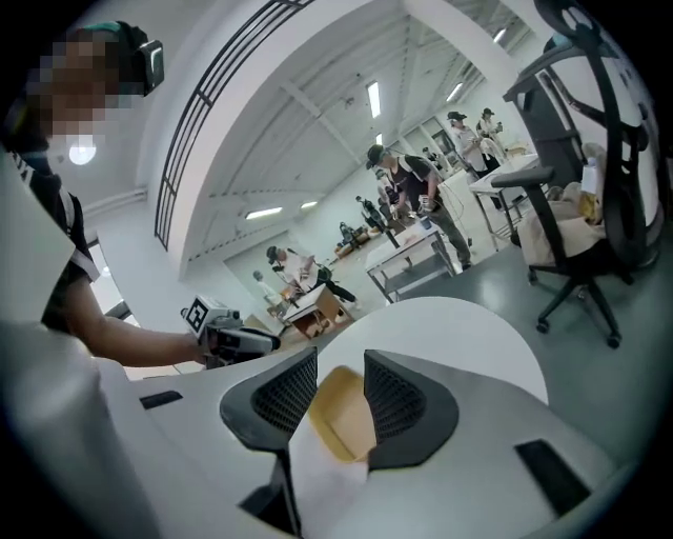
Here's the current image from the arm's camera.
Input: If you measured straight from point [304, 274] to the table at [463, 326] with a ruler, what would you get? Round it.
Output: 200cm.
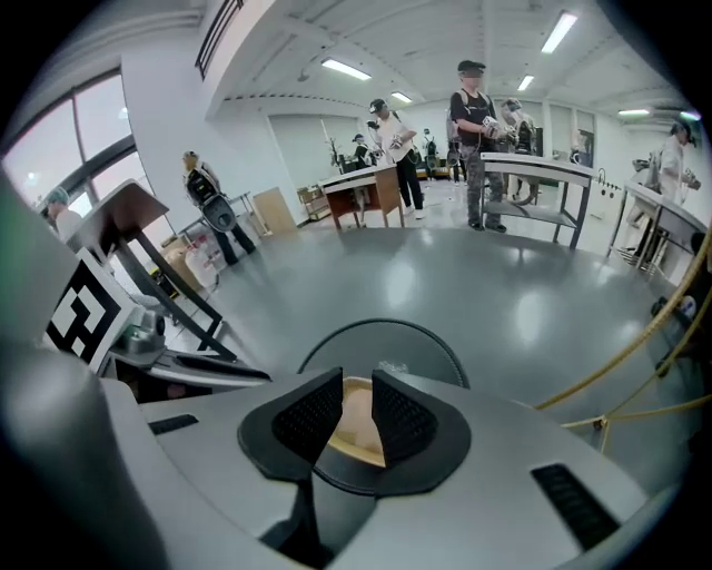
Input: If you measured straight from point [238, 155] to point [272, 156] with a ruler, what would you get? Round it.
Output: 72cm.
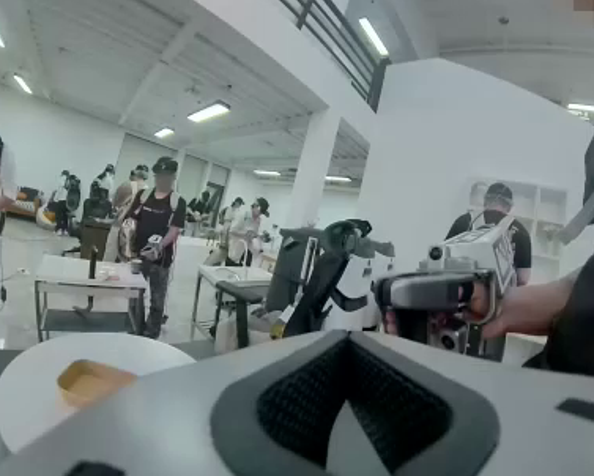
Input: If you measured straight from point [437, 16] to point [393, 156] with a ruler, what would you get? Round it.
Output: 386cm.
